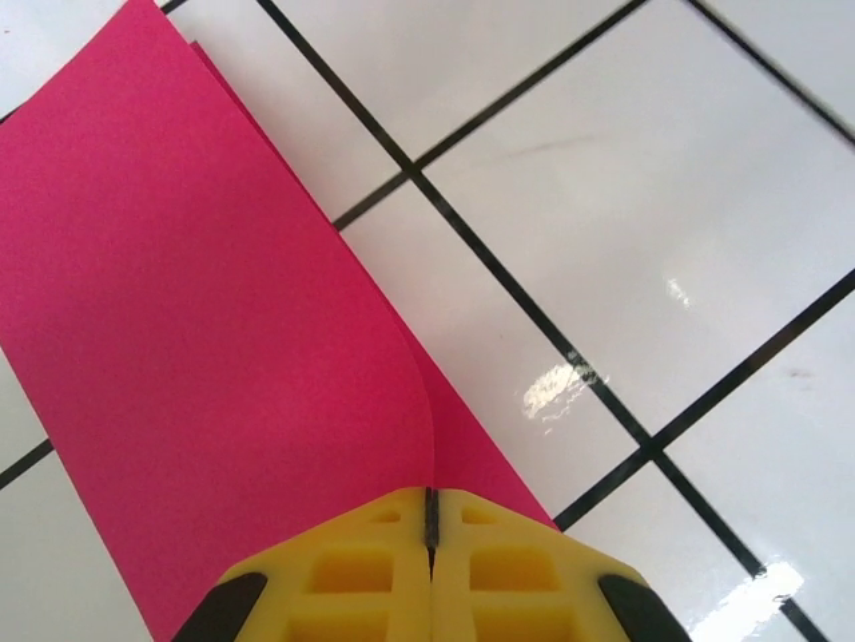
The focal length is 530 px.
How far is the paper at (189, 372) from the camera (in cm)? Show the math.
Physical span ≈ 9.5 cm
Edge pixels: (66, 465), (350, 253)
Apparent span = √((350 − 66)² + (465 − 253)²) = 354 px
Distance = focal length × physical span / apparent span = 530 × 9.5 / 354 = 14.2 cm
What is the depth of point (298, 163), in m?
0.158
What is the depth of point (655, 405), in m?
0.135
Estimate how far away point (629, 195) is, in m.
0.147
